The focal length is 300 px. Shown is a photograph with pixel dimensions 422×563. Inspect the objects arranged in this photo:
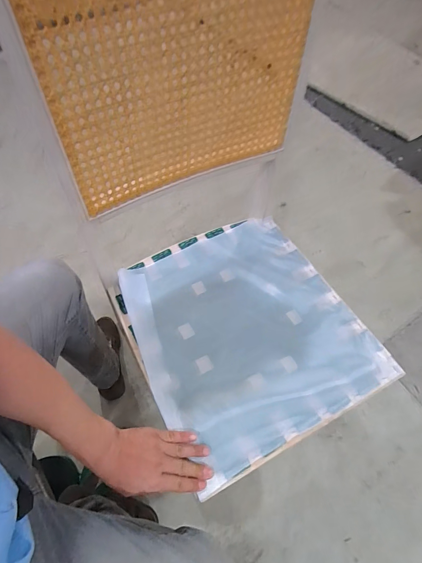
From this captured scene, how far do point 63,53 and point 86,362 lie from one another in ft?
1.952

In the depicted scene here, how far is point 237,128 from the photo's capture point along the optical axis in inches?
20.98

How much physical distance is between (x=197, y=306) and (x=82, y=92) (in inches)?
15.89

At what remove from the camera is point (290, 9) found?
44.0cm

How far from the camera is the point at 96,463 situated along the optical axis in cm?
38.8

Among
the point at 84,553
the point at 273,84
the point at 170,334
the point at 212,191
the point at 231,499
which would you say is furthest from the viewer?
the point at 212,191

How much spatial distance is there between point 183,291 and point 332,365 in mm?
325

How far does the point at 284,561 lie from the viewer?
765 millimetres

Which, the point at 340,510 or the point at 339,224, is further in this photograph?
the point at 339,224

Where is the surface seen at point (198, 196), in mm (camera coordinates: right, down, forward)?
(-61, -347, 1291)

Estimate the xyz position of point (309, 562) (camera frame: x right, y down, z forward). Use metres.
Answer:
(0.254, 0.743, 0.766)

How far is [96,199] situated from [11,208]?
3.683 ft

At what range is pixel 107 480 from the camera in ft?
1.282

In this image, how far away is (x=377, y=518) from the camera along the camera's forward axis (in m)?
0.847

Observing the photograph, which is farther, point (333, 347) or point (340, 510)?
point (340, 510)

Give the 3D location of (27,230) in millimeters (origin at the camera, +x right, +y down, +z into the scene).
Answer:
(-855, -227, 1315)

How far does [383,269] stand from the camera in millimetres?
1265

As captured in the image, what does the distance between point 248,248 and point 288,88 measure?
0.998ft

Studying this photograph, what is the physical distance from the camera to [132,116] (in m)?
0.423

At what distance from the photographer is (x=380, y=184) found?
4.770ft

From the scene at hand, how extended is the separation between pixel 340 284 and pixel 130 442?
1.029 meters

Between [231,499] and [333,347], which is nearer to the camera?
[333,347]

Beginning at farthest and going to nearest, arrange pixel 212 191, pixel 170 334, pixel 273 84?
1. pixel 212 191
2. pixel 170 334
3. pixel 273 84
